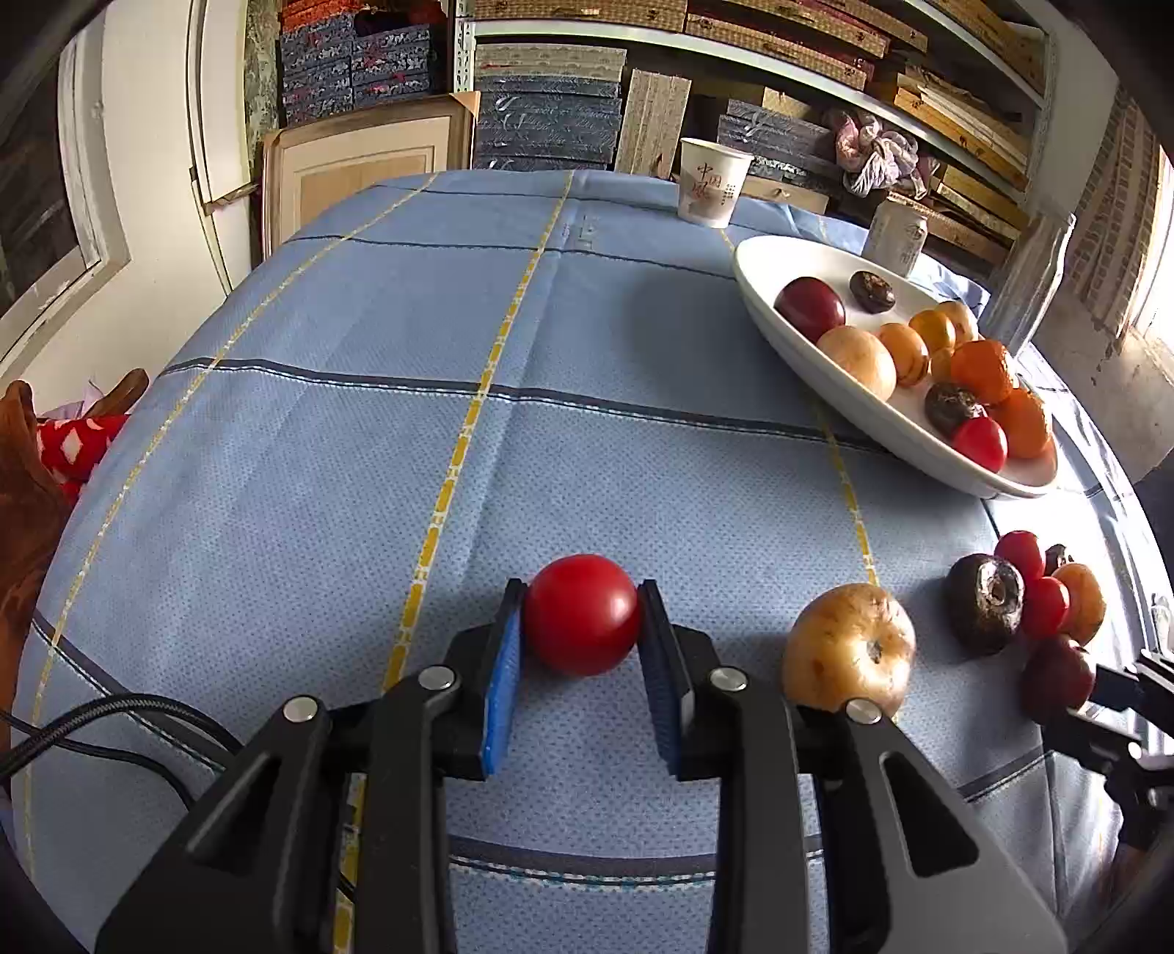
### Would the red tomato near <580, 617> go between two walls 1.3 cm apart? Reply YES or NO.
NO.

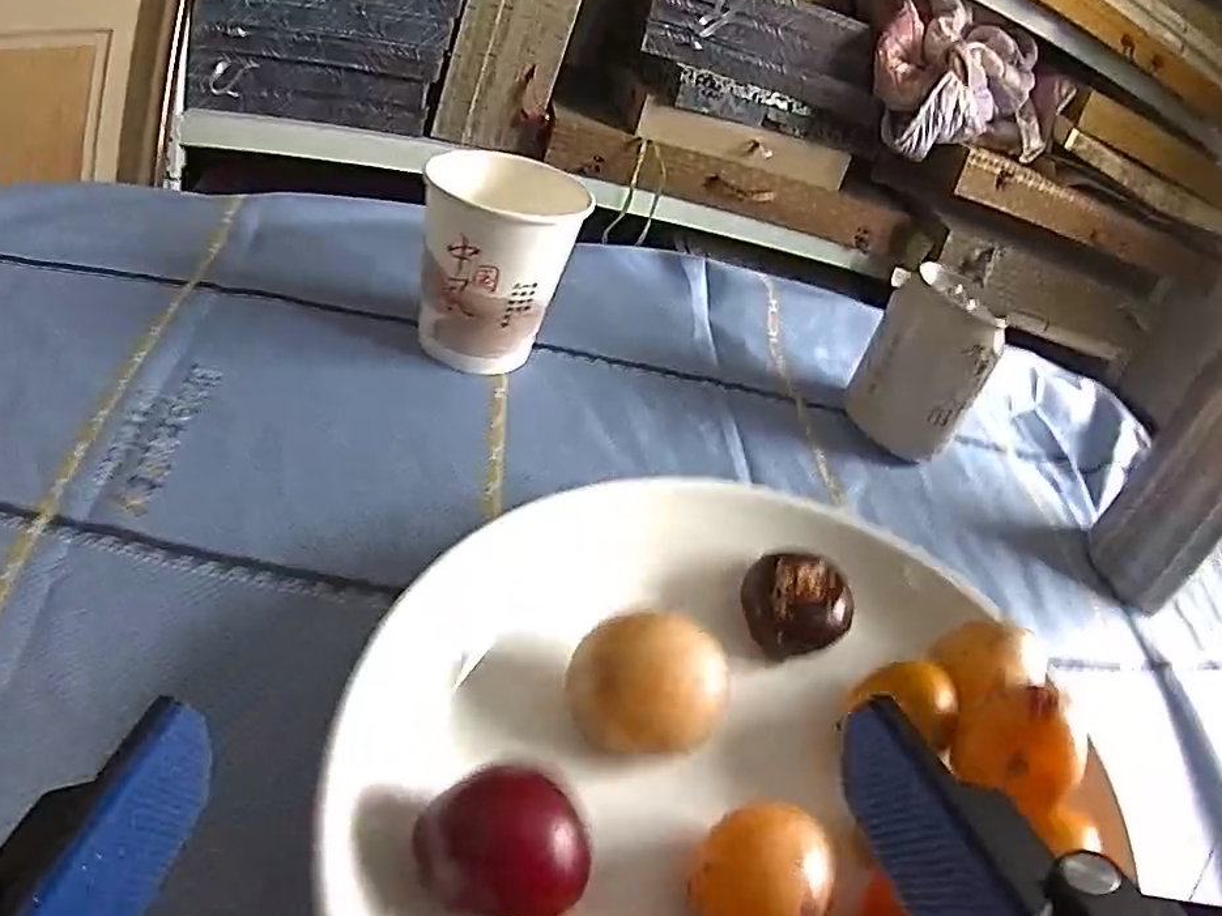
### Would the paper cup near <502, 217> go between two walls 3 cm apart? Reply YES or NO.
NO.

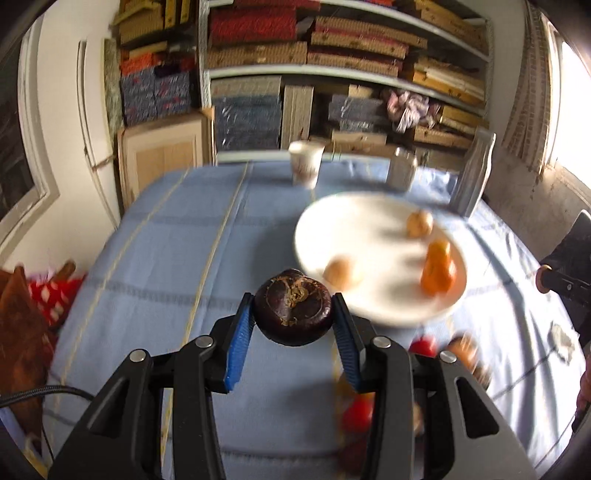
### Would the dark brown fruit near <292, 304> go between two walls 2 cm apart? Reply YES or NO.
NO.

